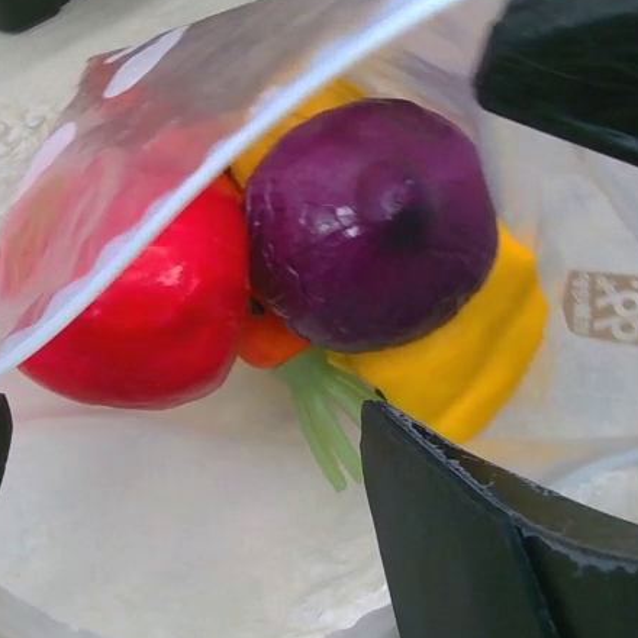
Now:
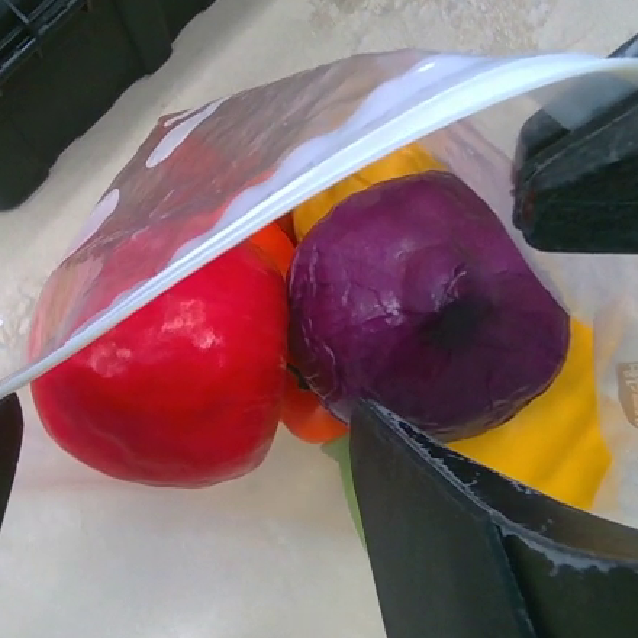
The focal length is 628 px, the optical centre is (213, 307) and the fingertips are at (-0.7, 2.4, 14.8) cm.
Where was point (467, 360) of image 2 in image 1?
[417, 262]
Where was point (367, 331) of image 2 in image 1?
[327, 246]
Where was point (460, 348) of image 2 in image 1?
[410, 252]
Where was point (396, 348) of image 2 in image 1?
[354, 258]
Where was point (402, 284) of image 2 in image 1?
[355, 198]
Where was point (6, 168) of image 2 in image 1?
out of view
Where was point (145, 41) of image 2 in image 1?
out of view
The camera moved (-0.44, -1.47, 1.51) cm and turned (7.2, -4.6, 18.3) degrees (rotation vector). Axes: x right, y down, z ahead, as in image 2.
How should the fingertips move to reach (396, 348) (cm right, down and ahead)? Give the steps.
In image 1: (354, 258)
Lens distortion: small
Corrected for the turn = (354, 258) rotated by (-7.2, 4.6, -18.3) degrees = (396, 285)
Disparity in y = 285 − 348 = -63 px
Pixels from centre = 285 − 307 = -22 px
Depth = (focal length × move down − pixels from centre × move ahead) / disparity = (628 × (-1.47) − (-22) × 1.51) / (-63) = (-923.16 − (-33.22)) / (-63) = -889.94 / (-63) = 14.1 cm
Right of the camera = (x − centre x) × depth / focal length = (396 − 213) × 14.1 / 628 = 4.1 cm
Down from the camera = (y − centre y) × depth / focal length = (348 − 307) × 14.1 / 628 = 0.9 cm
Offset = (right, down, depth) − fingertips = (4.1, 0.9, 14.1) − (-0.7, 2.4, 14.8) = (4.8, -1.5, -0.7) cm
Is that point where the fingertips would close? maybe
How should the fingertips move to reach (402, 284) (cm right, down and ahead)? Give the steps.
In image 1: (355, 198)
Lens distortion: small
Corrected for the turn = (355, 198) rotated by (-7.2, 4.6, -18.3) degrees = (376, 228)
Disparity in y = 228 − 284 = -56 px
Pixels from centre = 228 − 307 = -79 px
Depth = (focal length × move down − pixels from centre × move ahead) / disparity = (628 × (-1.47) − (-79) × 1.51) / (-56) = (-923.16 − (-119.29)) / (-56) = -803.87 / (-56) = 14.4 cm
Right of the camera = (x − centre x) × depth / focal length = (402 − 213) × 14.4 / 628 = 4.3 cm
Down from the camera = (y − centre y) × depth / focal length = (284 − 307) × 14.4 / 628 = -0.5 cm
Offset = (right, down, depth) − fingertips = (4.3, -0.5, 14.4) − (-0.7, 2.4, 14.8) = (5.0, -2.9, -0.4) cm
Is that point where the fingertips would close? no
